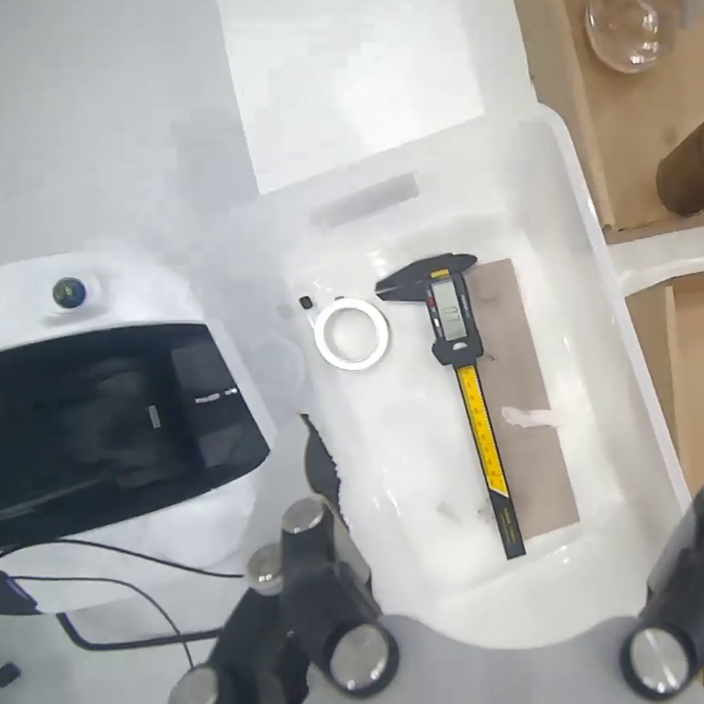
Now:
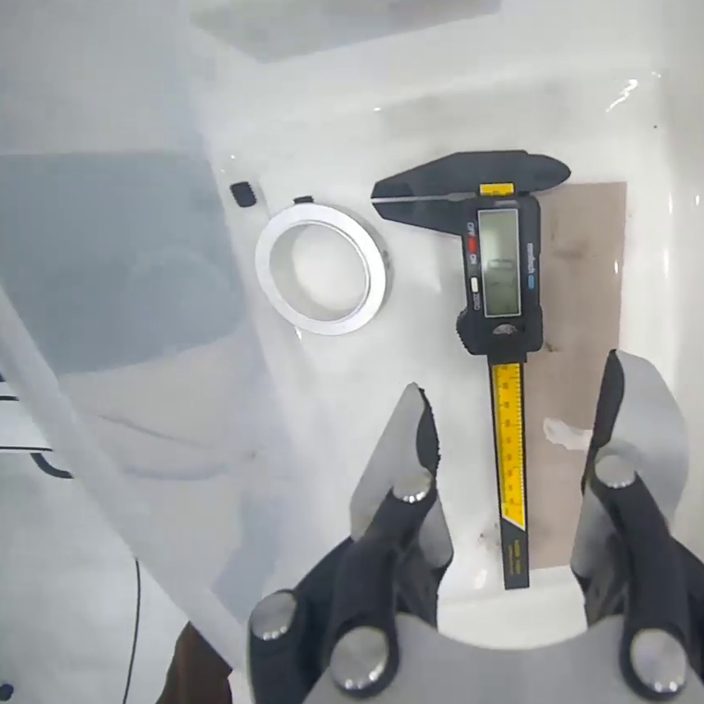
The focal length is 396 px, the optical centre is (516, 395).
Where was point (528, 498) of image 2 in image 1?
[505, 469]
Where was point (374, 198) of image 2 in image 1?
[376, 291]
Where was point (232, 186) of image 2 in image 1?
[300, 299]
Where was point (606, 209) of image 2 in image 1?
[504, 274]
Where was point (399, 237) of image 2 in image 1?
[394, 309]
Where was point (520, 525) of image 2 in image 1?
[504, 493]
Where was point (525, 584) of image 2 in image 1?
[522, 552]
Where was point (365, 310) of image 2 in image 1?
[378, 351]
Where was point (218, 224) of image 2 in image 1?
[291, 322]
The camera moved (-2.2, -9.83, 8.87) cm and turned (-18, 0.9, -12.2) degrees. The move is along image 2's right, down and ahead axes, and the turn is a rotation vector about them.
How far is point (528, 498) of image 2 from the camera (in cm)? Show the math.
Match in image 1: (505, 469)
Lens distortion: small
Corrected for the turn = (505, 469) rotated by (18, -0.9, 12.2) degrees = (497, 340)
Disparity in y = 340 − 498 = -158 px
Pixels from centre = 340 − 395 = -55 px
Depth = (focal length × move down − pixels from centre × move ahead) ÷ disparity = (396 × (-9.83) − (-55) × 8.87) ÷ (-158) = (-3892.68 − (-487.85)) ÷ (-158) = -3404.83 ÷ (-158) = 21.5 cm
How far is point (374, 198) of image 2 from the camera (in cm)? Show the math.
Match in image 1: (376, 291)
Lens distortion: small
Corrected for the turn = (376, 291) rotated by (18, -0.9, 12.2) degrees = (390, 105)
Disparity in y = 105 − 198 = -93 px
Pixels from centre = 105 − 395 = -290 px
Depth = (focal length × move down − pixels from centre × move ahead) ÷ disparity = (396 × (-9.83) − (-290) × 8.87) ÷ (-93) = (-3892.68 − (-2572.3)) ÷ (-93) = -1320.38 ÷ (-93) = 14.2 cm
